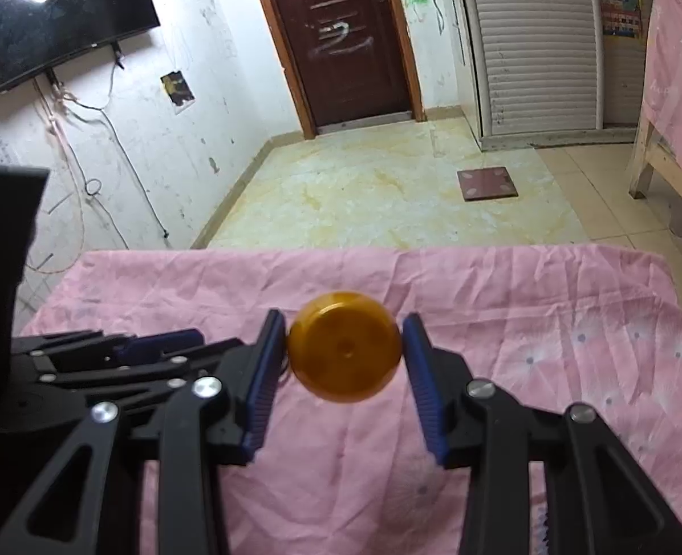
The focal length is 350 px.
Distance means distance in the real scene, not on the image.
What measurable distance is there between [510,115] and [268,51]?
166.2cm

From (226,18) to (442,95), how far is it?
1630mm

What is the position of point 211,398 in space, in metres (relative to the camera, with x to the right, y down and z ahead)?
(-0.031, 0.030, 0.077)

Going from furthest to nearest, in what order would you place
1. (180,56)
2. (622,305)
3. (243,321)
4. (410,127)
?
(410,127) > (180,56) > (243,321) > (622,305)

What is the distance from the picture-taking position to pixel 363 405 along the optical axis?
161 millimetres

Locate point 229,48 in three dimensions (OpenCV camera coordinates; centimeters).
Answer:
(-78.0, -155.1, 195.1)

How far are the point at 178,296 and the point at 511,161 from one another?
1805 mm

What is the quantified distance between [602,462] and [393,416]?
107 mm

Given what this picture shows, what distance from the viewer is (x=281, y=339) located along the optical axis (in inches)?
4.53

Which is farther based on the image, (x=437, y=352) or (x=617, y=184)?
(x=617, y=184)

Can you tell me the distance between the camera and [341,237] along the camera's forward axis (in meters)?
1.528

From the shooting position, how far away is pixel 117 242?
1176mm

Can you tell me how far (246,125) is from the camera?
2.199 m

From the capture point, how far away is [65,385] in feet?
0.309

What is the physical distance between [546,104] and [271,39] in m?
1.828

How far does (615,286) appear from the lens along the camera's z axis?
0.152 m

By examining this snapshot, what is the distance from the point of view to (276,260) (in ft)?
0.807

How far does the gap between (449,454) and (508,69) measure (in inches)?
74.57

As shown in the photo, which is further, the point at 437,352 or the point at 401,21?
the point at 401,21

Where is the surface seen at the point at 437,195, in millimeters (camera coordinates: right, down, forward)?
(451, -378, 1571)

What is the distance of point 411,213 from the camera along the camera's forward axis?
1.520 metres

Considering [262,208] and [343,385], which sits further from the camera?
[262,208]

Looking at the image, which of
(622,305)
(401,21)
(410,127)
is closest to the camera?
(622,305)
